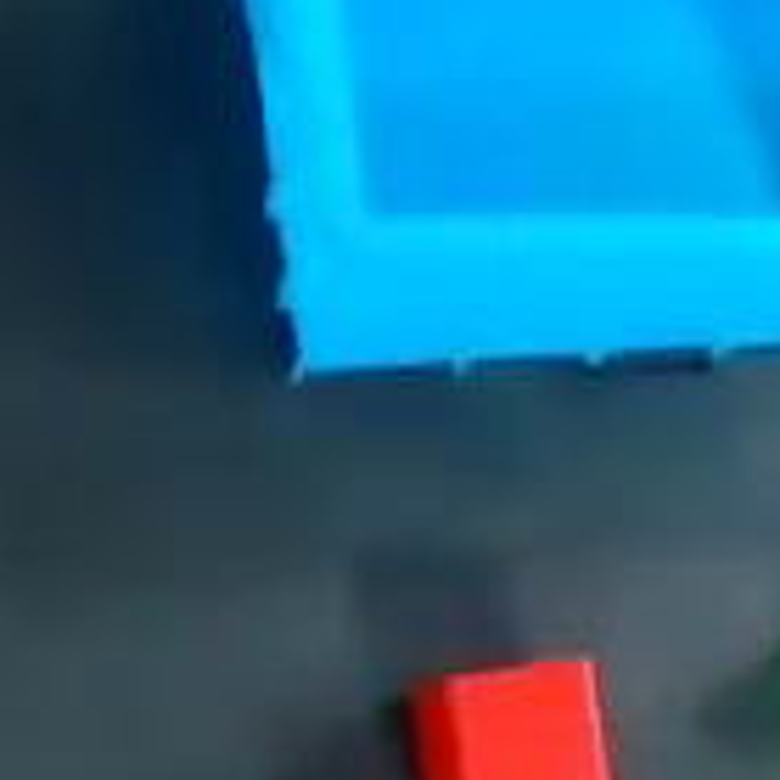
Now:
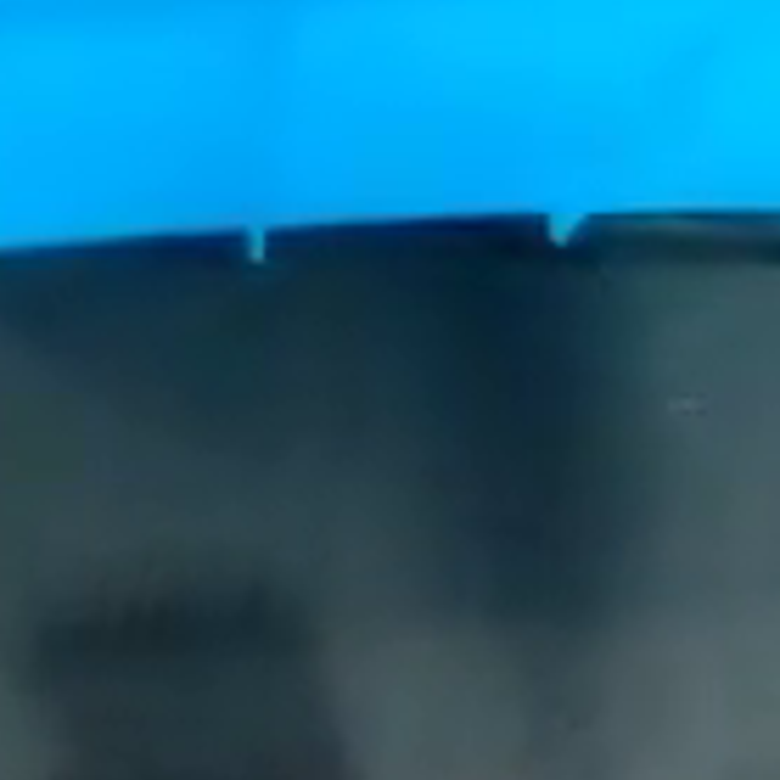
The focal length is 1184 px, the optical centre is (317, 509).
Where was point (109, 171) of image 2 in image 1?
[419, 332]
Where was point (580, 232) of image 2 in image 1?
[602, 361]
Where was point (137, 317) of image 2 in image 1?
[399, 406]
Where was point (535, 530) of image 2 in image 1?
[593, 503]
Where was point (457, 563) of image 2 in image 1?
[559, 519]
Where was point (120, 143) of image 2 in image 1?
[437, 319]
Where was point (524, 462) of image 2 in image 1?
[585, 472]
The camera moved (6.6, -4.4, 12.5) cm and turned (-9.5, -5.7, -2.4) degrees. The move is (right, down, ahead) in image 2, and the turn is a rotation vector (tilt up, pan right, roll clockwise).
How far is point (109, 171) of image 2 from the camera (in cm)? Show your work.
Same point in image 1: (419, 332)
Lens distortion: too large to triangulate
Depth: about 10.3 cm
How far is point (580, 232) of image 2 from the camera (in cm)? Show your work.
Same point in image 1: (602, 361)
Lens distortion: too large to triangulate
Depth: about 13.1 cm
